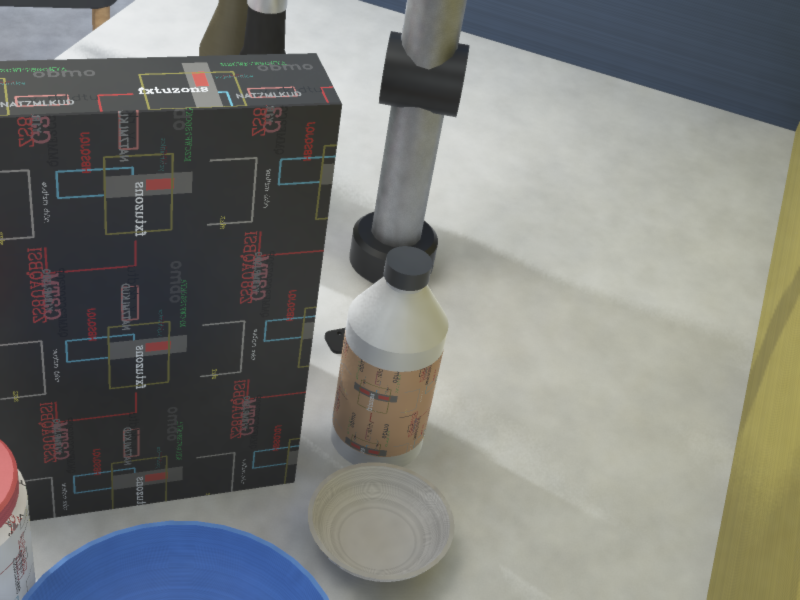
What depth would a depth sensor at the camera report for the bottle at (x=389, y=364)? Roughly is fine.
757 mm
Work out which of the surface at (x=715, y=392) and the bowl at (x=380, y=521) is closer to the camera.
the bowl at (x=380, y=521)
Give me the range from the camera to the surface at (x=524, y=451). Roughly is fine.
859 mm
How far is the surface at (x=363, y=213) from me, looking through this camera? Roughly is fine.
1058 mm
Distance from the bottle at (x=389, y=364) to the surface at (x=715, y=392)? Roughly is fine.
321 mm
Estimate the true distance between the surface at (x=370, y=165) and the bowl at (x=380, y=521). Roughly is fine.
437 mm
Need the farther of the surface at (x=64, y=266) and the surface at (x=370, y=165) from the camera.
the surface at (x=370, y=165)
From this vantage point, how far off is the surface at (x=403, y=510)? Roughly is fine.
792 mm
